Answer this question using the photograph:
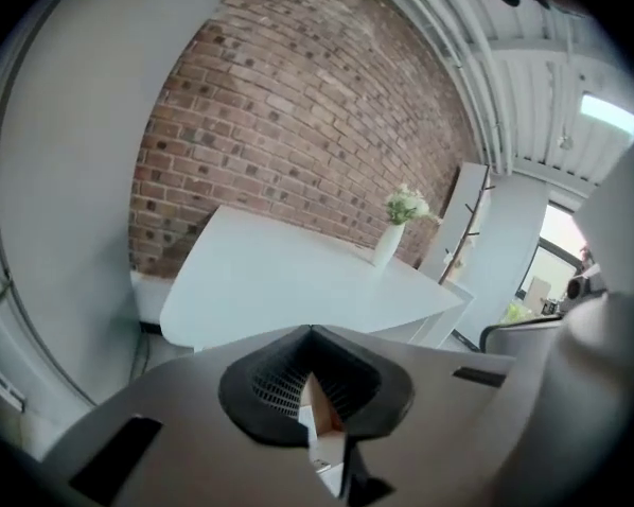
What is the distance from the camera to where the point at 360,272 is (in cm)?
51.8

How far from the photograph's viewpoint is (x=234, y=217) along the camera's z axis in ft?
1.58

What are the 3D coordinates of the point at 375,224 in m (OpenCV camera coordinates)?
(0.384, -0.188, 1.006)

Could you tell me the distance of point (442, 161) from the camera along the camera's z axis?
108.5 centimetres

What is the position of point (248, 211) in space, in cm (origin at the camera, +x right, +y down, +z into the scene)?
(-28.6, -17.5, 62.5)

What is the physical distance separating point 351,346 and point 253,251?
0.30 metres

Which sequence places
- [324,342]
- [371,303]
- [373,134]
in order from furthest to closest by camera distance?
[373,134], [371,303], [324,342]

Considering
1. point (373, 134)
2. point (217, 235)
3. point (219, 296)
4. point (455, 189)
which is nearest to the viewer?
point (219, 296)

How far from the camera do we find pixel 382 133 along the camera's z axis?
729 millimetres

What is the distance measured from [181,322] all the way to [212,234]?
9.48 inches

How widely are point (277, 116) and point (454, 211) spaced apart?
5.384 feet

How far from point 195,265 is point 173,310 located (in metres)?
0.09

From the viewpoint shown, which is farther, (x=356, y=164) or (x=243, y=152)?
(x=356, y=164)

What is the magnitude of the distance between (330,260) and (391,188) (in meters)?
0.76

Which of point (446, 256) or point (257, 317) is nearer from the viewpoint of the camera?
point (257, 317)

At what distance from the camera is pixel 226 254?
0.27 m

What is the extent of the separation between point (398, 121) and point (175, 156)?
1137 mm

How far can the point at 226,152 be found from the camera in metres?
0.48

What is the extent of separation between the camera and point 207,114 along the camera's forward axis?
38.6 centimetres

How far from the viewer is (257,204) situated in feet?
2.06

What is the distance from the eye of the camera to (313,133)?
590 millimetres

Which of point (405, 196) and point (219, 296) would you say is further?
point (405, 196)

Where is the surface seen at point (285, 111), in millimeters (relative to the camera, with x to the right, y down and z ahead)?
(-120, -565, 504)
